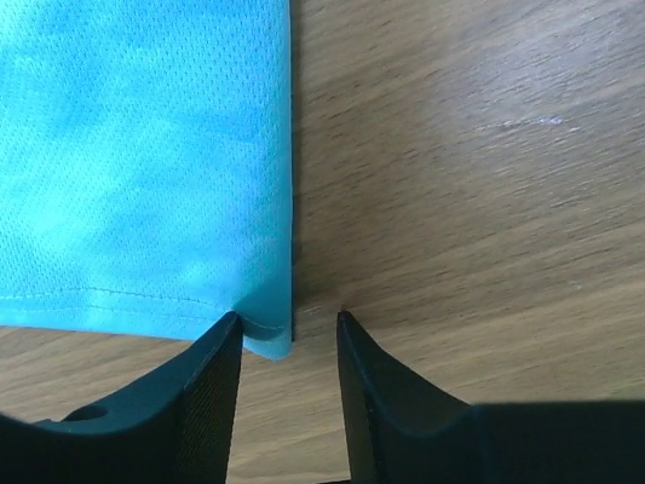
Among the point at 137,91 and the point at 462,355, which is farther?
the point at 462,355

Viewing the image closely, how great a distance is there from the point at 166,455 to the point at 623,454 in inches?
2.36

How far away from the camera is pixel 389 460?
0.197 feet

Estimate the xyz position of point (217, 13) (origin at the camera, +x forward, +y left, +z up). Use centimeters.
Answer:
(10.2, 2.3, 4.9)

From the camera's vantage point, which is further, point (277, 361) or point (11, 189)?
point (277, 361)

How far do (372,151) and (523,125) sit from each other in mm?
35

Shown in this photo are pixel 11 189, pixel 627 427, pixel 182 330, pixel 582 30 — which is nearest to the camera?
pixel 627 427

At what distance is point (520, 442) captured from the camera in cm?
3.2

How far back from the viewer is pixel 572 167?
4.57 inches

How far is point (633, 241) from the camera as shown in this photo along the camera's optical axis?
12.5 cm

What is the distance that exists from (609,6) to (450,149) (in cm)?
4.1

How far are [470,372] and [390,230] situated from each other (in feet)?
0.196

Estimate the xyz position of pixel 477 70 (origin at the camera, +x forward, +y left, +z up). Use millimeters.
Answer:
(107, -34, 38)

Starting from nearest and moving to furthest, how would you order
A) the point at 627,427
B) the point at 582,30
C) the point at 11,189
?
the point at 627,427, the point at 582,30, the point at 11,189

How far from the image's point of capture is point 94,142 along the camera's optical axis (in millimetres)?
122

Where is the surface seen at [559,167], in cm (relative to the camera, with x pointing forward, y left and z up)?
(11.6, -5.7, 1.8)

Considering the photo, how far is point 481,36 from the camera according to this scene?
10.3 centimetres

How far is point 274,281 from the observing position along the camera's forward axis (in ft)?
0.460

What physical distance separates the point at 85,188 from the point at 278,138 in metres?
0.058

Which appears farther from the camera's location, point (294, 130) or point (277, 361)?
point (277, 361)

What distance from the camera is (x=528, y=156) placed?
4.56 inches

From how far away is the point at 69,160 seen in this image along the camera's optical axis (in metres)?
0.125

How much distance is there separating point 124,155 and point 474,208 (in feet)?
0.303
